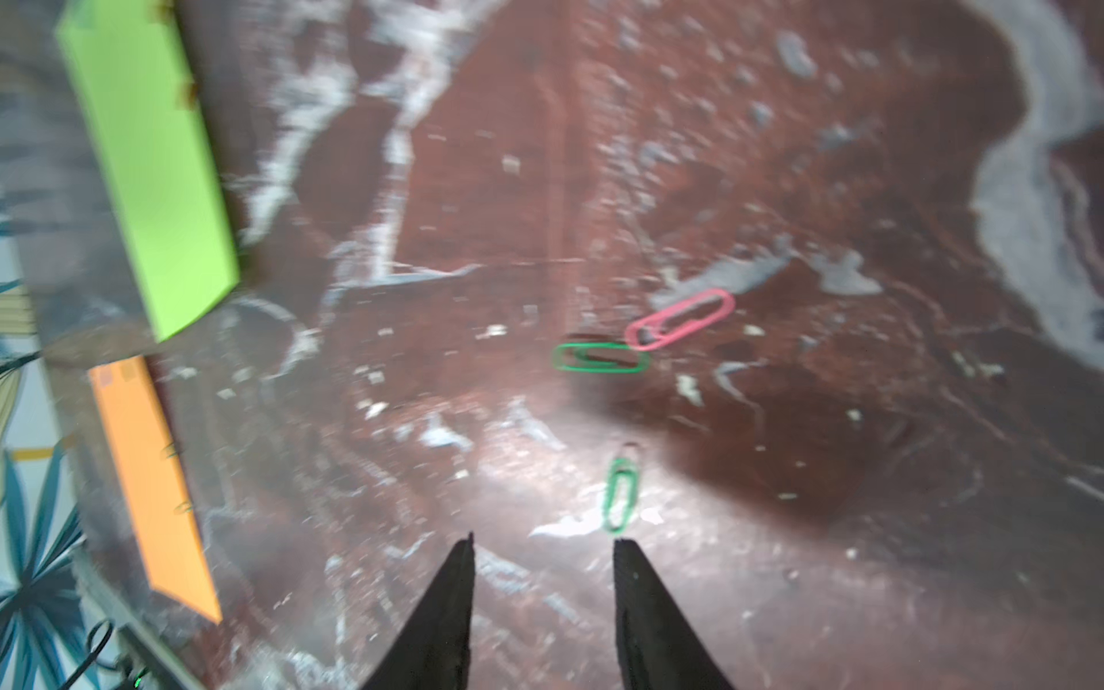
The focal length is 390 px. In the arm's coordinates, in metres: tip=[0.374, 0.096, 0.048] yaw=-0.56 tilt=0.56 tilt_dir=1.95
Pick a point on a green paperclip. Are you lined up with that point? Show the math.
Green paperclip: pixel (621, 497)
Where the gripper would land: (595, 490)
Gap right in the picture: about 0.008 m
Gap up in the picture: about 0.000 m
Picture right, in the arm's axes = (cos(yaw), sin(yaw)) = (cos(-0.56), sin(-0.56)) = (0.847, -0.531)
Picture up, in the arm's axes = (-sin(yaw), cos(yaw)) = (0.531, 0.847)
Move = gap right * picture right + gap up * picture up = 0.008 * (0.847, -0.531) + 0.000 * (0.531, 0.847) = (0.007, -0.004) m
Goal = tip + move = (0.374, 0.096) + (0.007, -0.004) = (0.381, 0.092) m
Length of the move = sqrt(0.007^2 + (-0.004)^2) = 0.008 m
Lined up (within 0.02 m)? 0.008 < 0.02, so yes
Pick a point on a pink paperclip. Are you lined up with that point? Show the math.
Pink paperclip: pixel (681, 318)
Where the gripper would land: (595, 490)
Gap right in the picture: about 0.024 m
Gap up in the picture: about 0.054 m
Picture right, in the arm's axes = (cos(yaw), sin(yaw)) = (cos(-0.56), sin(-0.56)) = (0.847, -0.531)
Picture up, in the arm's axes = (-sin(yaw), cos(yaw)) = (0.531, 0.847)
Move = gap right * picture right + gap up * picture up = 0.024 * (0.847, -0.531) + 0.054 * (0.531, 0.847) = (0.049, 0.033) m
Goal = tip + move = (0.374, 0.096) + (0.049, 0.033) = (0.423, 0.129) m
Length of the move = sqrt(0.049^2 + 0.033^2) = 0.059 m
Lined up (within 0.02 m)? 0.059 >= 0.02, so no
